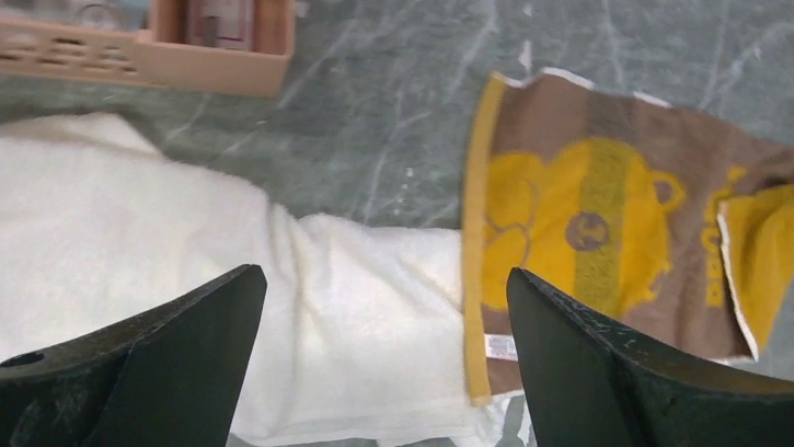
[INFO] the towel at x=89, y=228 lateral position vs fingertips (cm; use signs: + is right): -17
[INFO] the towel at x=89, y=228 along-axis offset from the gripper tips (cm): 8
